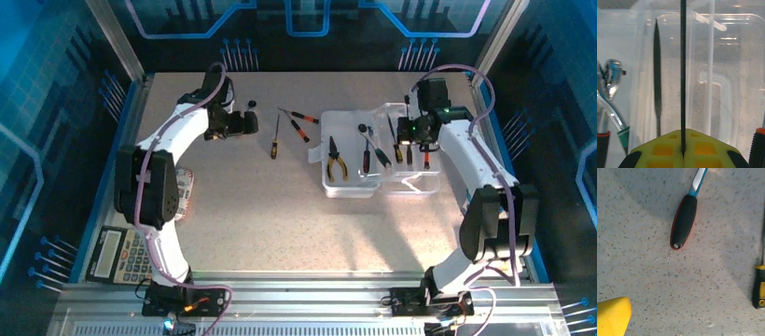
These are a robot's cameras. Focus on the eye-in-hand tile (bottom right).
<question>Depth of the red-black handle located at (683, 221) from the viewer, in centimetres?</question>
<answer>16.2 centimetres</answer>
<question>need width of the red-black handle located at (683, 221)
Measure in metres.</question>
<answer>0.022 metres</answer>
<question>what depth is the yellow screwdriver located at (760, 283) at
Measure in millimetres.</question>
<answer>190 millimetres</answer>
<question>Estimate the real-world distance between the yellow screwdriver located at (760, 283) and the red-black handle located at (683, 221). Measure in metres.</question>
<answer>0.130 metres</answer>
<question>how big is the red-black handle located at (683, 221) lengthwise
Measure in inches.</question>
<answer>2.6 inches</answer>
